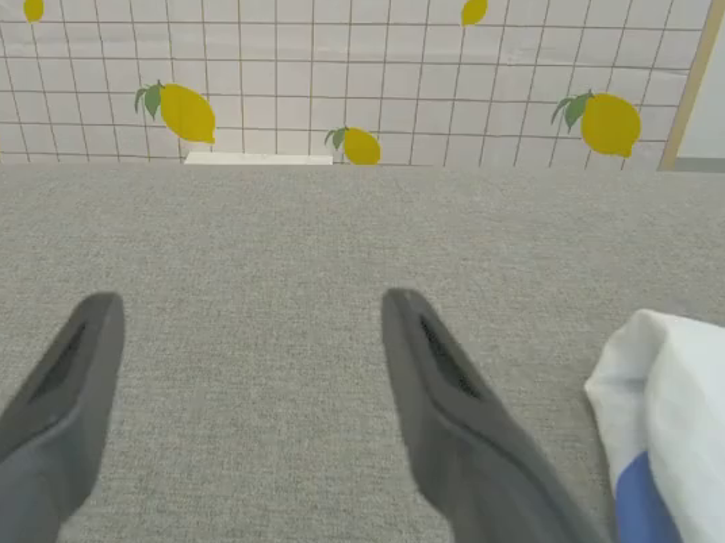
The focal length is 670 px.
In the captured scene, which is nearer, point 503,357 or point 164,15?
point 503,357

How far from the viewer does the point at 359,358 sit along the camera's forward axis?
307mm

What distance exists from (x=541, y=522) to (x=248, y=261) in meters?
0.29

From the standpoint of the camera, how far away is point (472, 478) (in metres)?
0.10

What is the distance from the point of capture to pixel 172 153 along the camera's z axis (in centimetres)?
99.1

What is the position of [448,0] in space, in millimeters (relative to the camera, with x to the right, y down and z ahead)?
(107, -351, 892)

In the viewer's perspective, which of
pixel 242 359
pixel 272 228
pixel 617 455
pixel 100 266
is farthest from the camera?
pixel 272 228

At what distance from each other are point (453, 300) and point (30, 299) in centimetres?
22.0

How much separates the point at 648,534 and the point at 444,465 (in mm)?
158

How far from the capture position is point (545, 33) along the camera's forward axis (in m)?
0.92

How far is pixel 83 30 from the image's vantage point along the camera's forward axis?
87.9cm

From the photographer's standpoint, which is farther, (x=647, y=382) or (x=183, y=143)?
(x=183, y=143)

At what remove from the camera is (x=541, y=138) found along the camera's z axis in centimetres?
100.8

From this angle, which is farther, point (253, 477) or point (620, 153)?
point (620, 153)

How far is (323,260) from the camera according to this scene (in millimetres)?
369

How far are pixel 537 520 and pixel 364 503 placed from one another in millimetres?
169

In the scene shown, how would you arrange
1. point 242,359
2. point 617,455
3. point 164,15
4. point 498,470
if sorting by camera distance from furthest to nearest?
point 164,15, point 242,359, point 617,455, point 498,470

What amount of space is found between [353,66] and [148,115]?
0.31 m

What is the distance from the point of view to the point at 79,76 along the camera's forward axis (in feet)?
3.00

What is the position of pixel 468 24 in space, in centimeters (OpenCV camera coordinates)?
(13.5, -32.4, 91.3)

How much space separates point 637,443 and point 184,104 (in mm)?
832

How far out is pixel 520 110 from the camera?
0.98 meters

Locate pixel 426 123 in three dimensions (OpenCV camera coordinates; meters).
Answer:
(0.087, -0.212, 0.987)
